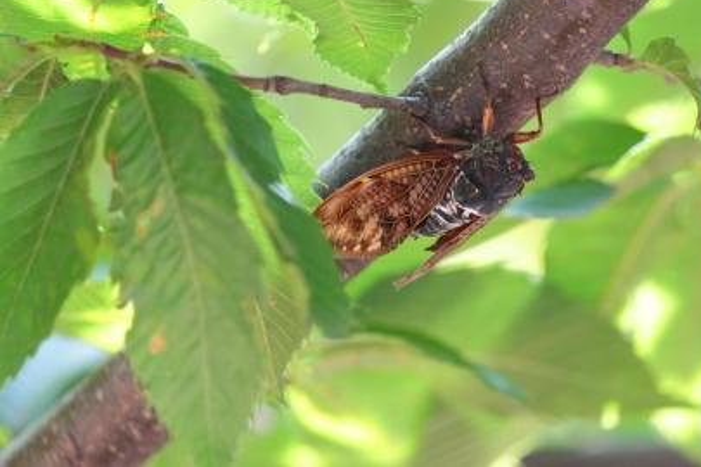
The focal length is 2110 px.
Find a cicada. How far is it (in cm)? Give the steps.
Location: (428, 196)
Endpoints: (329, 239), (540, 130)
Size in the image = √((540 − 329)² + (239 − 130)²) = 237 px
Real size ≈ 5.6 cm
Distance = focal length × real size ÷ size in the image = 2110 × 5.6 ÷ 237 = 49.9 cm
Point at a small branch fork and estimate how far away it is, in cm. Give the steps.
Location: (272, 82)
Endpoints: (61, 44), (424, 109)
Size in the image = √((424 − 61)² + (109 − 44)²) = 369 px
Real size ≈ 8.1 cm
Distance = focal length × real size ÷ size in the image = 2110 × 8.1 ÷ 369 = 46.3 cm
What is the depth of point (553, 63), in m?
0.48
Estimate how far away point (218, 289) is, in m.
0.40
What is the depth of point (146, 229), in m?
0.41
